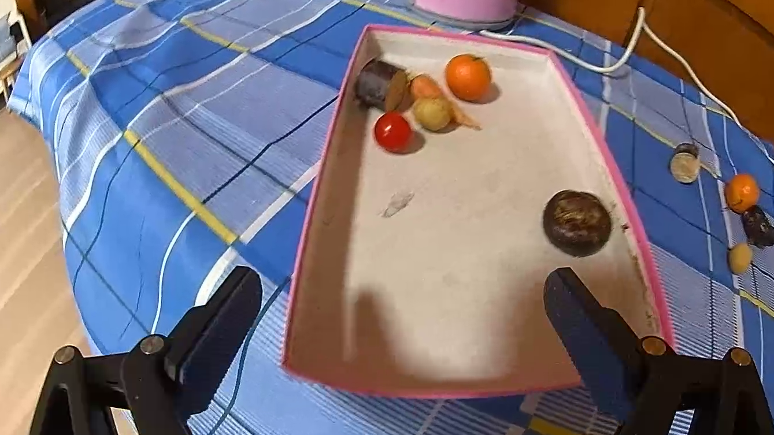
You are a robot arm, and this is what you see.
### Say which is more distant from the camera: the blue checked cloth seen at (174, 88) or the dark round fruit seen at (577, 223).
Of the blue checked cloth seen at (174, 88) and the dark round fruit seen at (577, 223), the more distant from the viewpoint is the blue checked cloth.

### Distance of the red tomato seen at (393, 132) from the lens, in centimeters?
The red tomato seen at (393, 132) is at a depth of 22.9 cm.

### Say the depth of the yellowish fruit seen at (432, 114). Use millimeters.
The z-distance from the camera to the yellowish fruit seen at (432, 114) is 247 mm.

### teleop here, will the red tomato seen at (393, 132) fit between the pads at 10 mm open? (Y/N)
N

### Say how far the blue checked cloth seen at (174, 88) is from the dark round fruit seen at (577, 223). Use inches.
The 3D distance between the blue checked cloth seen at (174, 88) and the dark round fruit seen at (577, 223) comes to 13.4 in.

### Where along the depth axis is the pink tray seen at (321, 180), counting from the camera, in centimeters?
Relative to the camera, the pink tray seen at (321, 180) sits at a depth of 18.7 cm.

